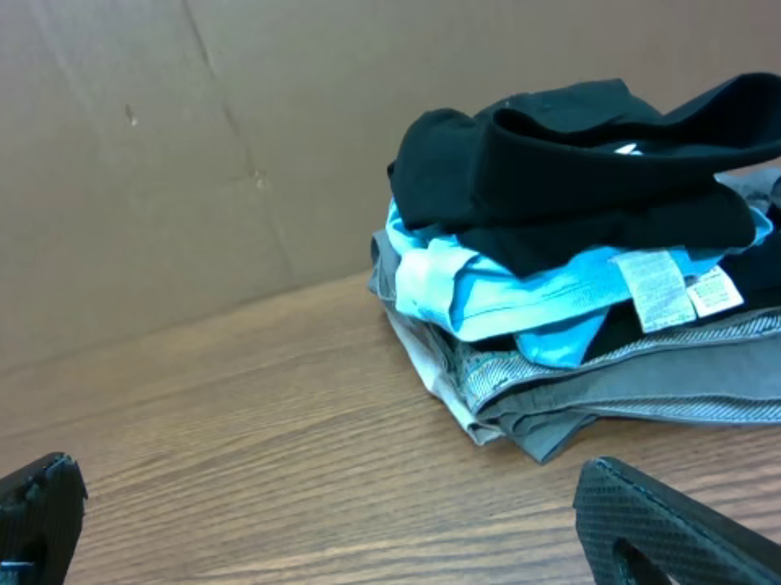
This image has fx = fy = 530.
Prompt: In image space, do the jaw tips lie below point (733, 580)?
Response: no

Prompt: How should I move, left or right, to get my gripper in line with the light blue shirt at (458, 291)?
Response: right

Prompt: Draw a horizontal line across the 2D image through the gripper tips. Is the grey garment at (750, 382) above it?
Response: yes

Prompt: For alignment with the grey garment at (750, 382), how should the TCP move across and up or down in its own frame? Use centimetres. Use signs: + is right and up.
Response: (22.9, -9.3)

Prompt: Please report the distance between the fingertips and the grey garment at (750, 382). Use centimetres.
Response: 29.9

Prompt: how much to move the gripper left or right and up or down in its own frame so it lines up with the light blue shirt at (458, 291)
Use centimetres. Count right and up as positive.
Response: (7.4, -5.8)

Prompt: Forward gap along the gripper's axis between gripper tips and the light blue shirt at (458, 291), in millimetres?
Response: 211

